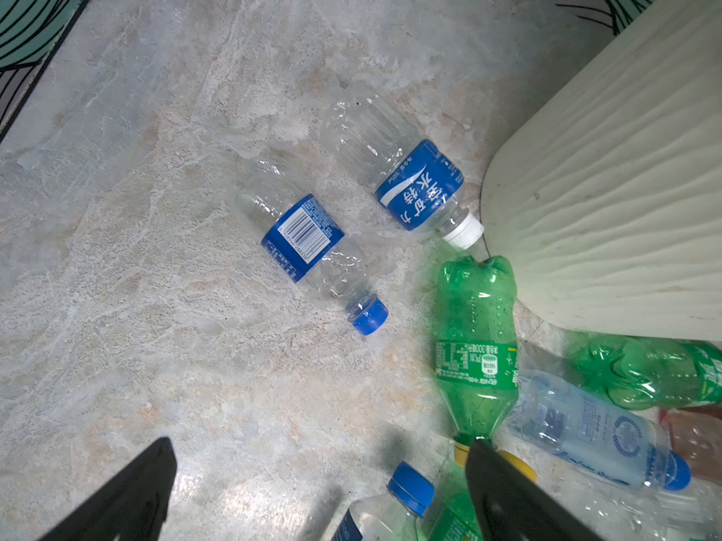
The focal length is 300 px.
[request] If the arm swaps the places of the green bottle at 475,331 and the blue-capped bottle at 318,254, which way does the blue-capped bottle at 318,254 travel in the image, left or right?
[reply] Right.
[request] From the camera's view, is it untrue that the green bottle at 475,331 is not to the left of the blue-capped bottle at 318,254?
[reply] No.
